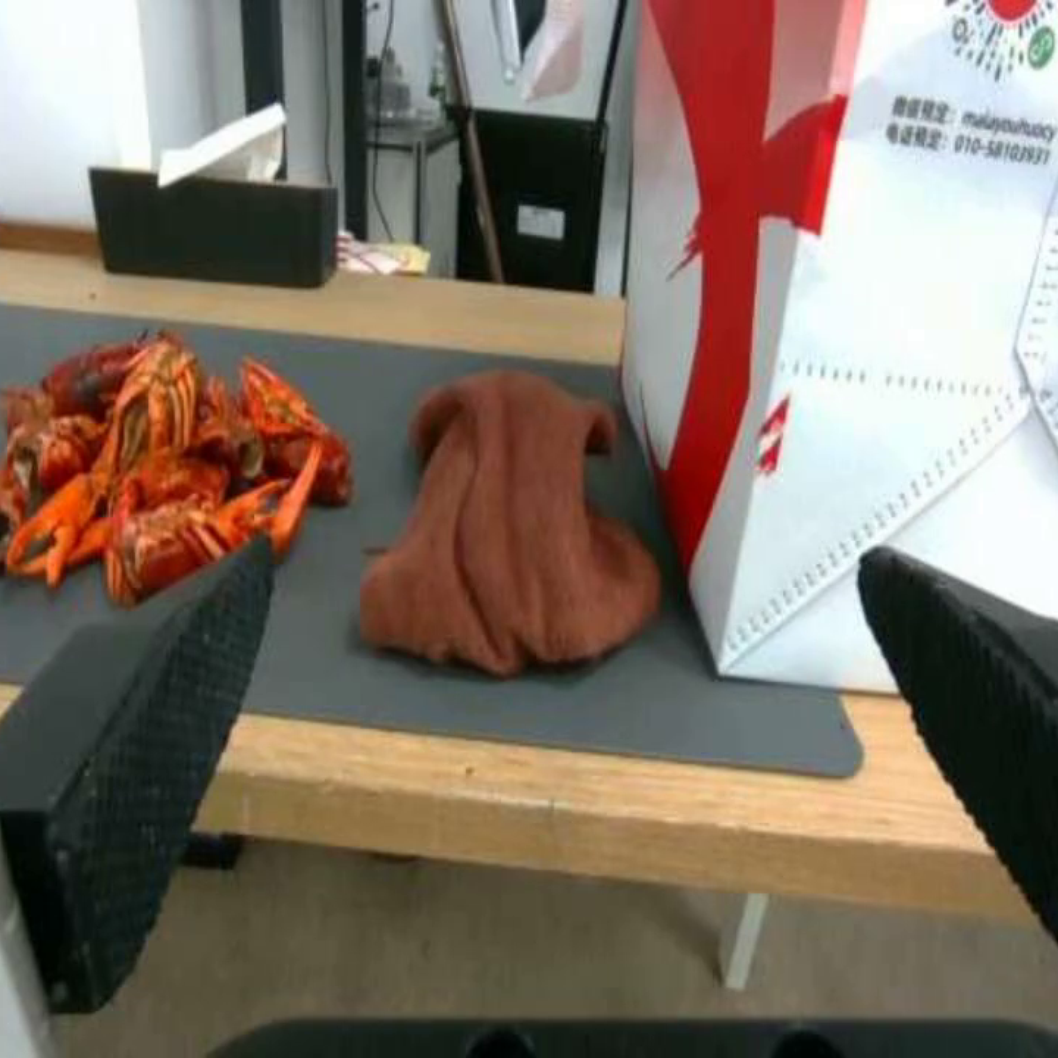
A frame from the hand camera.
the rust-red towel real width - 4.5 inches
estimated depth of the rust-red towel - 11.4 inches
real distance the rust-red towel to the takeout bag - 6.1 inches
